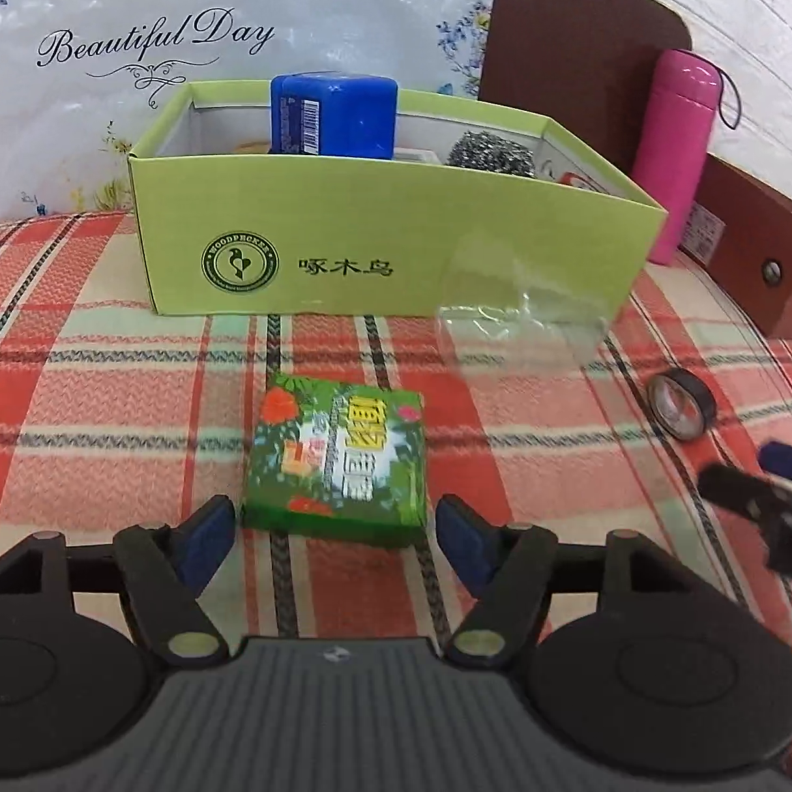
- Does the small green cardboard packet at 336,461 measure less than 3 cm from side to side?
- No.
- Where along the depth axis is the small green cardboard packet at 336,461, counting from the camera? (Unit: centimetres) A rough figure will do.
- 17 cm from the camera.
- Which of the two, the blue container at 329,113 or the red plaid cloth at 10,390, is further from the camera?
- The farther one is the blue container.
